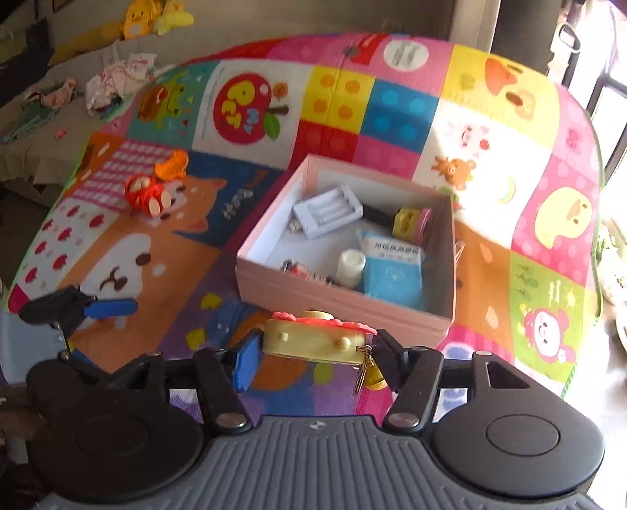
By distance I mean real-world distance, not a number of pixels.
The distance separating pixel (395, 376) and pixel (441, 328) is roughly 15.3 centimetres.
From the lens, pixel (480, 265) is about 37.1 centimetres away.
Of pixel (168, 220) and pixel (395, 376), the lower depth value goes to pixel (395, 376).
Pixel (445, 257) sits 29.1 centimetres from the camera.
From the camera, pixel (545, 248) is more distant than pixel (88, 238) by 6.8 centimetres.
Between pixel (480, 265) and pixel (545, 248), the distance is 18.0 centimetres.
